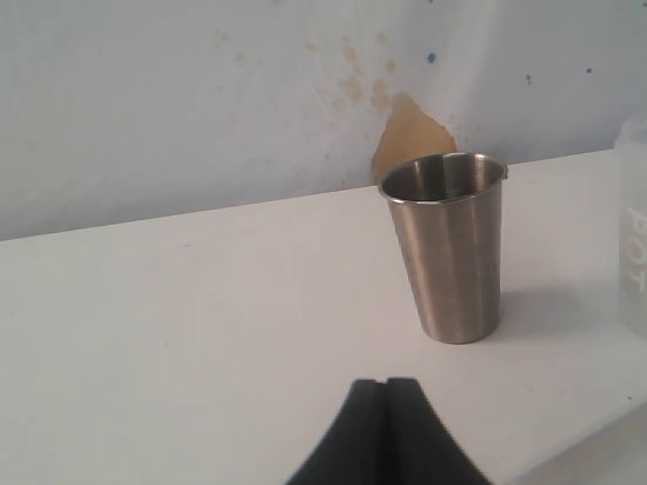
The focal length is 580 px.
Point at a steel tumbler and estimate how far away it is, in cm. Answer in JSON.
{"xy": [447, 246], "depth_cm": 38.9}
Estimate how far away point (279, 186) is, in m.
0.806
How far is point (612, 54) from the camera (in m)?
0.703
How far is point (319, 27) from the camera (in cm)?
70.0
